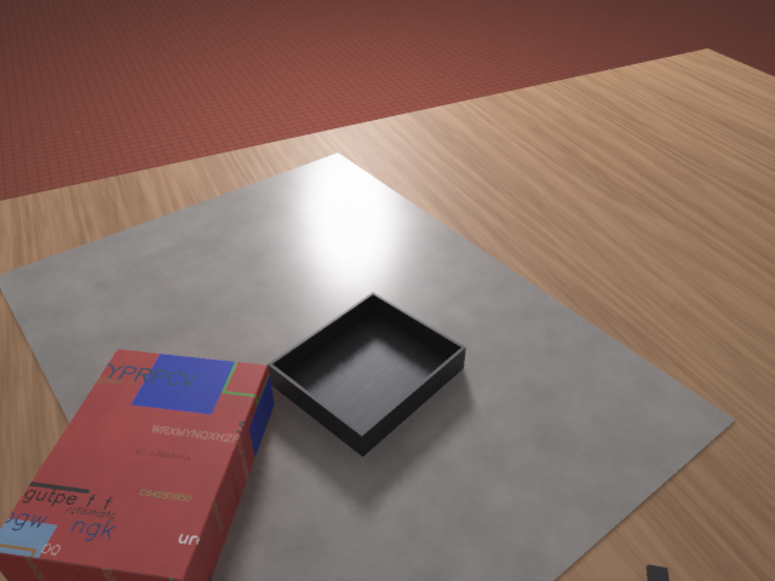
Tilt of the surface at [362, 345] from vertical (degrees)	90
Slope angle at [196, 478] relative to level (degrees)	0
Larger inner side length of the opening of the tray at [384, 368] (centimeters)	11.7
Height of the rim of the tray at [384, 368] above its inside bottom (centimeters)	2.2
